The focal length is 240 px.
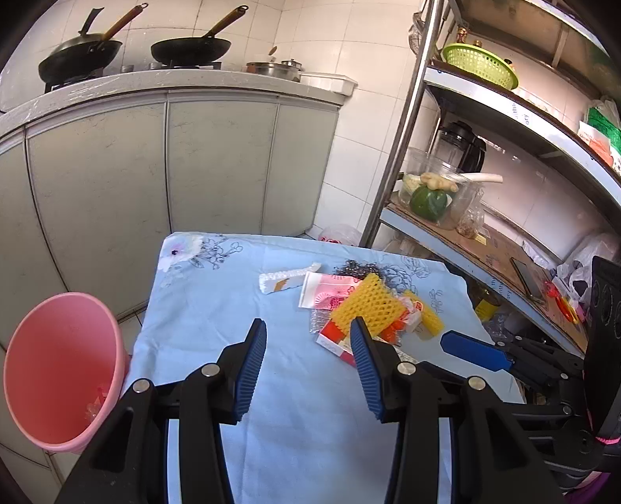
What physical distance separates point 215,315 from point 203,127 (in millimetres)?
571

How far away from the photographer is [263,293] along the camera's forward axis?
1.053ft

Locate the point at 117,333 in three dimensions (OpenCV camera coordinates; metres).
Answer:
(-0.219, 0.089, 0.198)

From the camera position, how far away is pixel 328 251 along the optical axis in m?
0.41

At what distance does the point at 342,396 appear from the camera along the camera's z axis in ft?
0.74

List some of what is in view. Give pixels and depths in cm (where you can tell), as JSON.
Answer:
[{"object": "worktop", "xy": [217, 303], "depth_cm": 29.0}, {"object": "red-and-white packet", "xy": [335, 338], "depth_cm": 25.5}, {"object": "yellow foam fruit net", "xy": [369, 306]}, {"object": "pink-and-white wrapper", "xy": [329, 291], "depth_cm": 29.7}, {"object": "white foam strip", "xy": [286, 278], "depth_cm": 31.7}]

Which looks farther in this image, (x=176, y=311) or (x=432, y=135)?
(x=432, y=135)

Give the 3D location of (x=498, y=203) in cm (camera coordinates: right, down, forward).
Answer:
(70.5, -19.2, 69.9)

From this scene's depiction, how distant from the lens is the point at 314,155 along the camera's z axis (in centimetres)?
104.2

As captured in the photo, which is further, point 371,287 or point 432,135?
point 432,135

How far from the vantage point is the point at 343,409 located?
0.21 metres

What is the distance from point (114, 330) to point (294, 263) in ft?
0.91

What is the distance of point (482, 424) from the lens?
4.3 centimetres

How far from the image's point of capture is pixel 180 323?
25.0 cm

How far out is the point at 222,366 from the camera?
7.9 cm

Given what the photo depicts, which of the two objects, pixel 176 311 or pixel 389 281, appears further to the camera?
pixel 389 281

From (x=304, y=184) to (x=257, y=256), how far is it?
0.80m

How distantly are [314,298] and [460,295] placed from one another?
301mm
